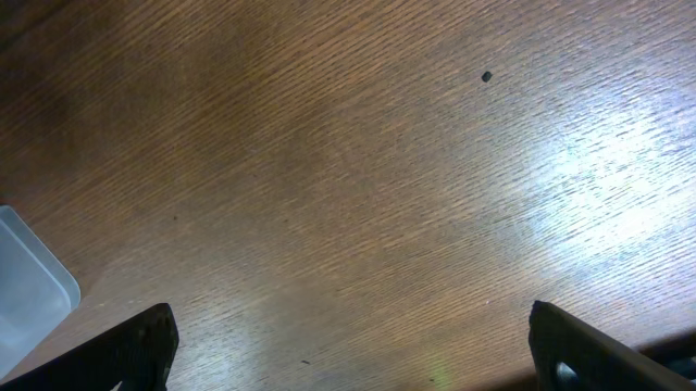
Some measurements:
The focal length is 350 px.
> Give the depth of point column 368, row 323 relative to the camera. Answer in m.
0.214 m
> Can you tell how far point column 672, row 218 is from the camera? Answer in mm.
180 mm
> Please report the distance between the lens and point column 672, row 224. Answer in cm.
18.1 cm
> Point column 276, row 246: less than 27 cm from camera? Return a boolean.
true
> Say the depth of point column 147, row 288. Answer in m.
0.217 m
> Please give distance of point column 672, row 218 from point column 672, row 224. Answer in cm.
0.3 cm
